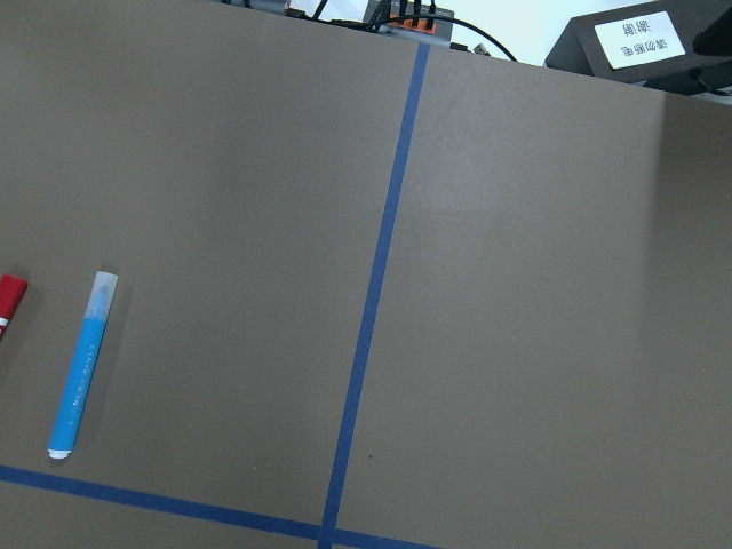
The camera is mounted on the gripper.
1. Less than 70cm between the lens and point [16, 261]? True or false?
true
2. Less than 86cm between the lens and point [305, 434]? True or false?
true
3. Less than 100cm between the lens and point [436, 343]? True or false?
true
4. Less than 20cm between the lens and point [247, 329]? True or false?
false
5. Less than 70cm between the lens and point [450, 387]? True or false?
true
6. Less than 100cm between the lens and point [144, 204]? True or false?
true
